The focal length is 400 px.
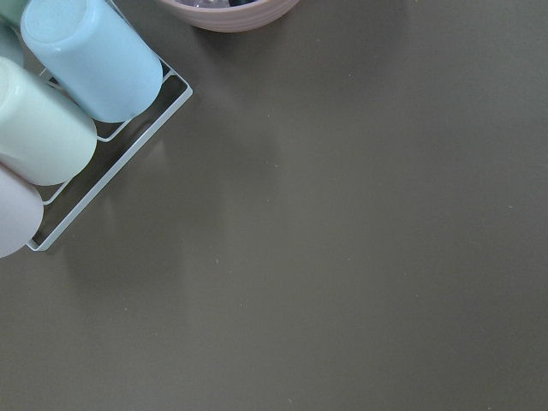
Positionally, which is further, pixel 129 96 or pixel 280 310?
pixel 280 310

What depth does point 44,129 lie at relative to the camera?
0.927 ft

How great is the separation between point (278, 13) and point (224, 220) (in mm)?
196

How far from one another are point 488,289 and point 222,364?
26.1 centimetres

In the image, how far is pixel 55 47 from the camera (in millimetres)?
255

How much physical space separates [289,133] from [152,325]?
0.764 ft

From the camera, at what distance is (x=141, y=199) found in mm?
402

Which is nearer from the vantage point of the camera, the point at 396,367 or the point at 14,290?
the point at 396,367

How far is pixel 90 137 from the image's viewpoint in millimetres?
322

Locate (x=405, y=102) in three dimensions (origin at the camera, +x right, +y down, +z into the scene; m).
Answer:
(0.130, -0.105, 0.395)

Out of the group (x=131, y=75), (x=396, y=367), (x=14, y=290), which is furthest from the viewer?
(x=14, y=290)

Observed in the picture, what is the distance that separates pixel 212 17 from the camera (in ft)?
1.07

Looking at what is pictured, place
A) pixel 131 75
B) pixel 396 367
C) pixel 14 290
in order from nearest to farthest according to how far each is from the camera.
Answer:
pixel 131 75 → pixel 396 367 → pixel 14 290

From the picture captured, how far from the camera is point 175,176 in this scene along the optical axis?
402 mm

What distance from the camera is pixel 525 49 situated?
1.288 ft

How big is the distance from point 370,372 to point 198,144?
276 mm

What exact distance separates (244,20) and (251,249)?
0.21 meters

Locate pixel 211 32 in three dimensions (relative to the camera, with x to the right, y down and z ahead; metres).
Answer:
(-0.065, -0.182, 0.415)

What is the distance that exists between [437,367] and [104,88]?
0.37 m

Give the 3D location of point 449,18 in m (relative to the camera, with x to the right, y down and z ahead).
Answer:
(0.176, -0.191, 0.400)

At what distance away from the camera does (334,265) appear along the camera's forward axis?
1.258ft

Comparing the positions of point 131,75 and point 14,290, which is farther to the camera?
point 14,290

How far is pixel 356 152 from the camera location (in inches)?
15.47
